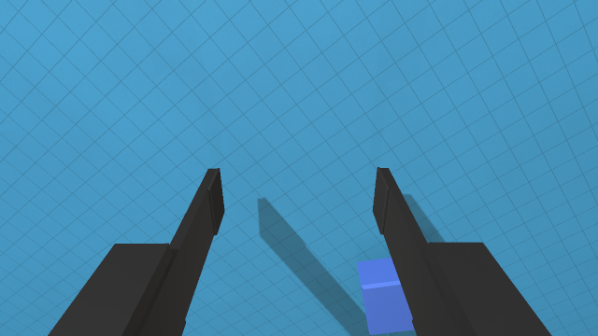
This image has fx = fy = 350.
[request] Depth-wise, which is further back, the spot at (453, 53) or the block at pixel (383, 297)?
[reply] Farther: the block at pixel (383, 297)
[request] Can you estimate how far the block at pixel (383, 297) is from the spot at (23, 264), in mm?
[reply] The distance is about 174 mm.
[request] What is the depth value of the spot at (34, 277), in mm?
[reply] 175 mm.
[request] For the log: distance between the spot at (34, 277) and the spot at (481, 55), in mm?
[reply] I get 226 mm.
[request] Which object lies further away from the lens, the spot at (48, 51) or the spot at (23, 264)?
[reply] It's the spot at (23, 264).
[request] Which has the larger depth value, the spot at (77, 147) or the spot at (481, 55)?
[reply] It's the spot at (77, 147).
